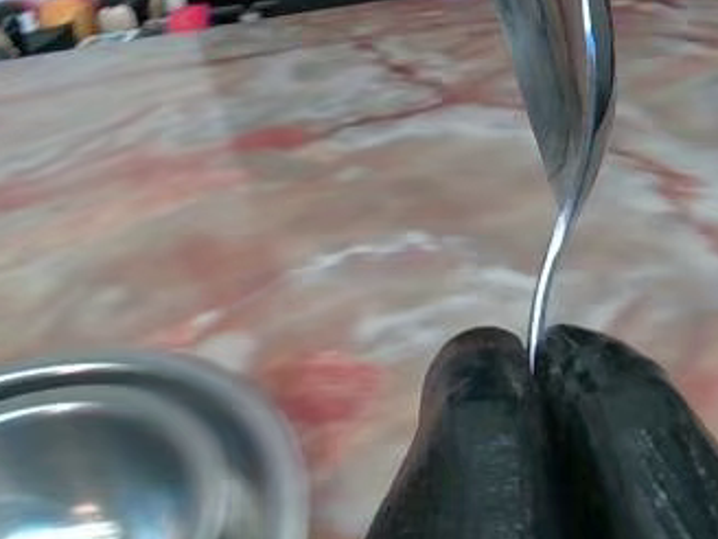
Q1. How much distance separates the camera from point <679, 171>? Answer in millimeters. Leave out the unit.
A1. 412

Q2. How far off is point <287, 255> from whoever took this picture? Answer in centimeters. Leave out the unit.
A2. 41.4

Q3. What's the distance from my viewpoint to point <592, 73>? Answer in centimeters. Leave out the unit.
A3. 10.4

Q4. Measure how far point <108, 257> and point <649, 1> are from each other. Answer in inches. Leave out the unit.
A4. 18.8

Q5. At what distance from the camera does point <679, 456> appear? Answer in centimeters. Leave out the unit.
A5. 6.7

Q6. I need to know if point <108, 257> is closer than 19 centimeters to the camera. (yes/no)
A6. No

